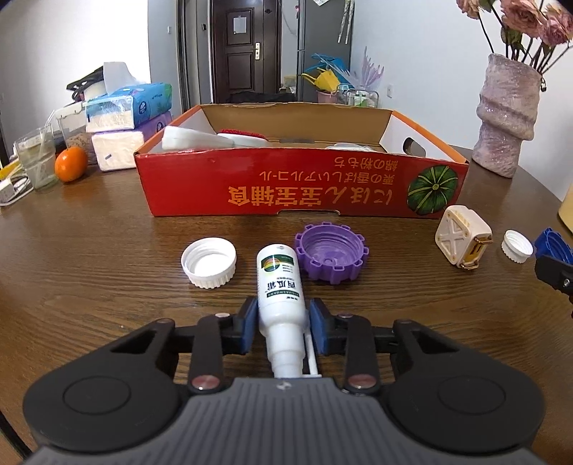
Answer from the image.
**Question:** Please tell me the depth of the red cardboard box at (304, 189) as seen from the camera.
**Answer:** The depth is 23.5 cm.

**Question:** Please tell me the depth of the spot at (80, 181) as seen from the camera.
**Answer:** The depth is 33.6 cm.

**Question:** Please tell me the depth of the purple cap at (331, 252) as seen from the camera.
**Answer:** The depth is 19.7 cm.

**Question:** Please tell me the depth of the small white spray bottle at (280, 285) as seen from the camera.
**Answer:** The depth is 14.5 cm.

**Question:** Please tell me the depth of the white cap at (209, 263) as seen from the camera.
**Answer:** The depth is 19.1 cm.

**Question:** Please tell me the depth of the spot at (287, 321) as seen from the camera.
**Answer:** The depth is 13.1 cm.

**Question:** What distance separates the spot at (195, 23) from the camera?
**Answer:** 273.6 cm.

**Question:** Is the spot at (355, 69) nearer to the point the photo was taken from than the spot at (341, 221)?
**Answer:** nope

